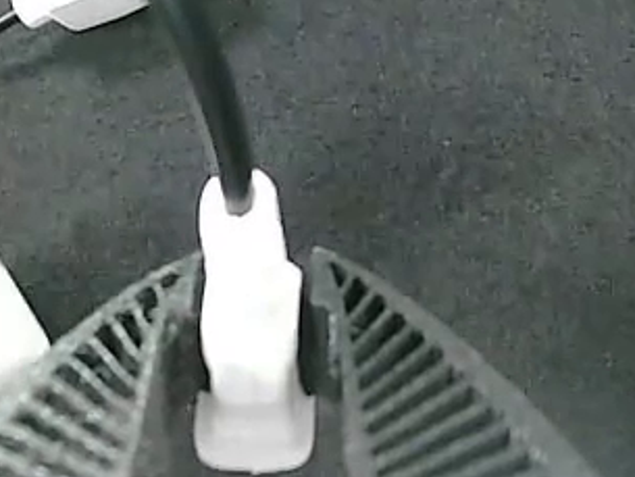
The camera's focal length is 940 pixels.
**Question:** Camera distance of the plug near column 246, row 353?
**Answer:** 12.4 centimetres

**Question:** Which would the camera see as farther away: pixel column 502, row 236 or pixel column 32, row 40?
**Answer:** Pixel column 32, row 40

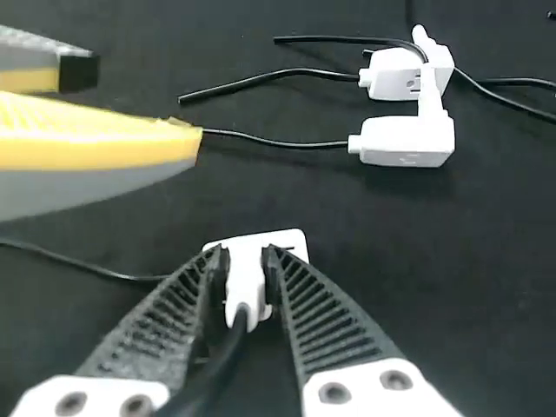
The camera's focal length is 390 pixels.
**Question:** Camera distance of the small white plug near column 251, row 276?
**Answer:** 12.3 centimetres

**Question:** Which would the camera see as farther away: pixel column 168, row 357 or pixel column 90, row 322?
**Answer:** Pixel column 90, row 322

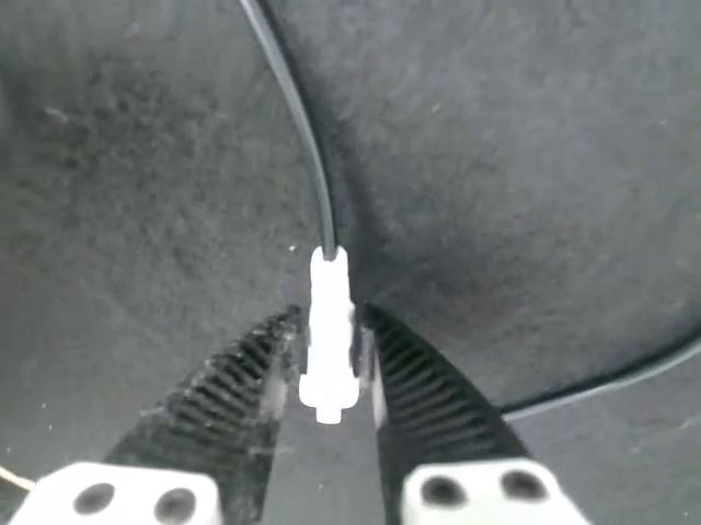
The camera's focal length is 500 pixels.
**Question:** Camera distance of pixel column 315, row 182?
**Answer:** 11.0 centimetres

**Question:** Which would the camera see as farther away: pixel column 578, row 452 or the white plug near column 328, row 350?
**Answer:** Pixel column 578, row 452

